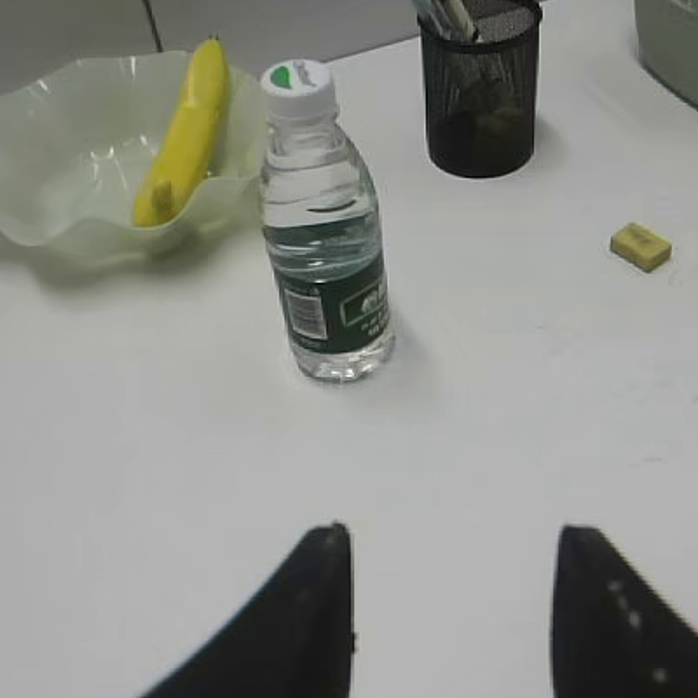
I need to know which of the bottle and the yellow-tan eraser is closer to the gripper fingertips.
The answer is the bottle.
